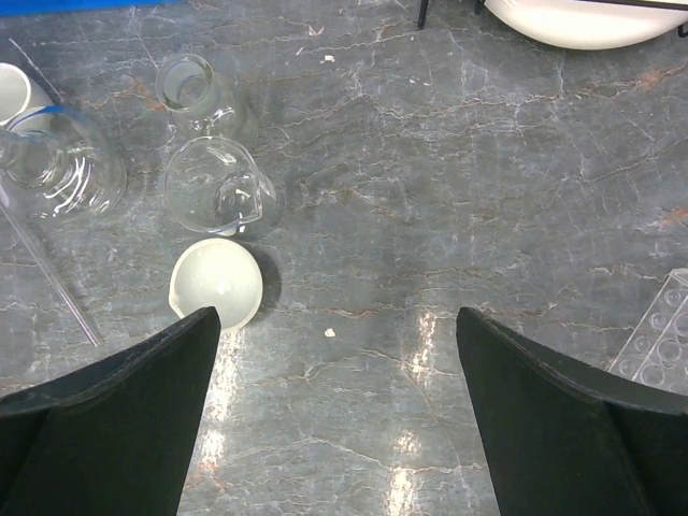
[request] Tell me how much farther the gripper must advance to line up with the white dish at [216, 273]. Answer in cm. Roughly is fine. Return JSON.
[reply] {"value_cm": 10}
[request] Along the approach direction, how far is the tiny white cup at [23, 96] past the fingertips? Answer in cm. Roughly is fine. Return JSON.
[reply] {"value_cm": 20}
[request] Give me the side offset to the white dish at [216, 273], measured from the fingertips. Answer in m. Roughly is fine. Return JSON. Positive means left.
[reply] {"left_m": 0.08}
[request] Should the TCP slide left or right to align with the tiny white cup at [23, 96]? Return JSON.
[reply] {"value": "left"}
